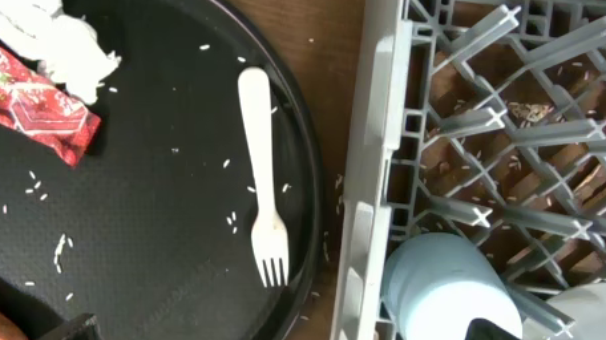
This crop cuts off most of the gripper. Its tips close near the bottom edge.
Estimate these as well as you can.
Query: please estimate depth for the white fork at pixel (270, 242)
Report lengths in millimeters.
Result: Maybe 310 millimetres.
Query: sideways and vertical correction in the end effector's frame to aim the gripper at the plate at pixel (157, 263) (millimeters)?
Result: The alignment correction needed for the plate at pixel (157, 263) in the gripper's own frame is 92 millimetres left and 122 millimetres down.
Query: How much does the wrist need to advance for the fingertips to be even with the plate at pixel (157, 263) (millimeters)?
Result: 200 millimetres more.
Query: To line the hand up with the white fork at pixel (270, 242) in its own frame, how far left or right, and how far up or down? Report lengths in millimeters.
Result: Move the gripper 6 millimetres left and 98 millimetres down.
